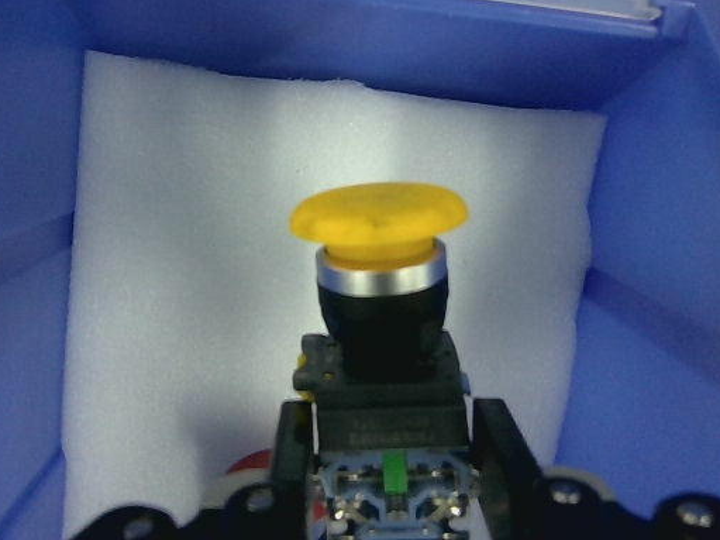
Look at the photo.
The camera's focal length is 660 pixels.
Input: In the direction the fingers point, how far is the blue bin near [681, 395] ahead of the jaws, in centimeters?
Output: 1.1 cm
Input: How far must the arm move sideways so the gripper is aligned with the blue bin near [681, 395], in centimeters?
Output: right 7.6 cm
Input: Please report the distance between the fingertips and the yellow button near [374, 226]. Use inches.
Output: 2.2 in
